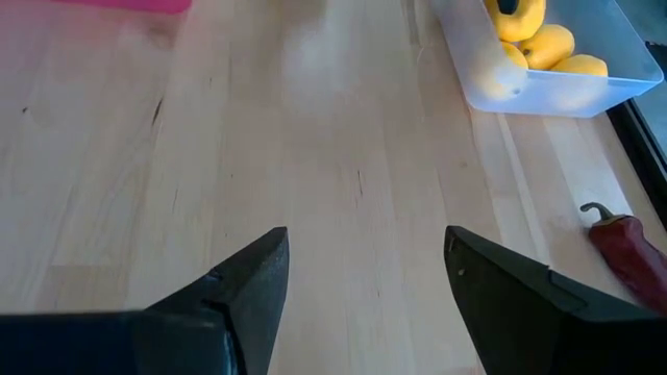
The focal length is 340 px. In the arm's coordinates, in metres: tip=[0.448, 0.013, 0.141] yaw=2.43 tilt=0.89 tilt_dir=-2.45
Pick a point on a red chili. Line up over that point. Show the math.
Red chili: at (636, 260)
Going straight down, the gripper lands at: (306, 313)
Offset right in the image ≈ 0.269 m
Offset up in the image ≈ 0.045 m
Image right, in the arm's axes = (cos(yaw), sin(yaw)) = (cos(2.43), sin(2.43)) = (-0.757, 0.653)
Image up, in the arm's axes = (-sin(yaw), cos(yaw)) = (-0.653, -0.757)
Move = offset right * image right + offset up * image up = 0.269 * (-0.757, 0.653) + 0.045 * (-0.653, -0.757) = (-0.233, 0.142) m
Target = tip + move = (0.448, 0.013) + (-0.233, 0.142) = (0.215, 0.155) m
Distance to move = sqrt((-0.233)^2 + 0.142^2) = 0.273 m
Lined up to begin with (within 0.02 m)? 0.273 >= 0.02, so no
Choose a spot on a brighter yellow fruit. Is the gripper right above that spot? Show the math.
Brighter yellow fruit: at (517, 25)
Going straight down, the gripper lands at: (306, 313)
Offset right in the image ≈ 0.184 m
Offset up in the image ≈ 0.257 m
Image right, in the arm's axes = (cos(yaw), sin(yaw)) = (cos(2.43), sin(2.43)) = (-0.757, 0.653)
Image up, in the arm's axes = (-sin(yaw), cos(yaw)) = (-0.653, -0.757)
Move = offset right * image right + offset up * image up = 0.184 * (-0.757, 0.653) + 0.257 * (-0.653, -0.757) = (-0.307, -0.074) m
Target = tip + move = (0.448, 0.013) + (-0.307, -0.074) = (0.141, -0.061) m
Distance to move = sqrt((-0.307)^2 + (-0.074)^2) = 0.316 m
Lined up (within 0.02 m)? 0.316 >= 0.02, so no
